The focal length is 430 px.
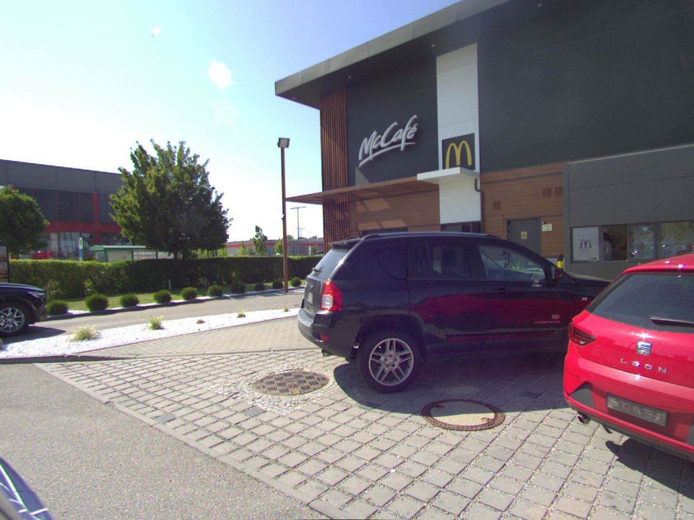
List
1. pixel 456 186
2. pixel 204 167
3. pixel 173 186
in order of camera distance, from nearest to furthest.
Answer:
pixel 456 186 → pixel 173 186 → pixel 204 167

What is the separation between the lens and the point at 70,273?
16.8 meters

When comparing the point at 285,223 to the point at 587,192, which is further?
the point at 285,223

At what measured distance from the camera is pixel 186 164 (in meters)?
20.8

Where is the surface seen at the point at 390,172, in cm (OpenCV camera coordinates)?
(180, -354, 1802)

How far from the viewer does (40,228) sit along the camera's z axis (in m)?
39.3

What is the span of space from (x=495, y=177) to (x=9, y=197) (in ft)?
138

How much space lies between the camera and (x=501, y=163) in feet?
49.3

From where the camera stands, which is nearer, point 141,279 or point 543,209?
point 543,209

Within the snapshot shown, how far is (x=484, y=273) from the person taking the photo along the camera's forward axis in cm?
480

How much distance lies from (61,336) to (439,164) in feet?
43.2

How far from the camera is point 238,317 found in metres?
9.96

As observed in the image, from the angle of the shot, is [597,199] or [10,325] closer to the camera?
[10,325]

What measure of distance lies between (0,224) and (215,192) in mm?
29262

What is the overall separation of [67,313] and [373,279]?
11.1 m

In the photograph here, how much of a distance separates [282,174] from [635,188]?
11733 millimetres

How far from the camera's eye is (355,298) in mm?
4427

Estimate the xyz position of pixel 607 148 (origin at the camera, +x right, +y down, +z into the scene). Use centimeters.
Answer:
(780, -325, 1295)

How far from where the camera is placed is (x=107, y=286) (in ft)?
58.5

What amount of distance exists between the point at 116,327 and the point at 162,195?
9.77 meters

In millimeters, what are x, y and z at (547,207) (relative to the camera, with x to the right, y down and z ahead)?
(6534, -1655, 14077)

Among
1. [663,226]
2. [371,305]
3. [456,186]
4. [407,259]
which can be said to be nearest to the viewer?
[371,305]

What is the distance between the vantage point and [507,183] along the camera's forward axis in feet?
48.9
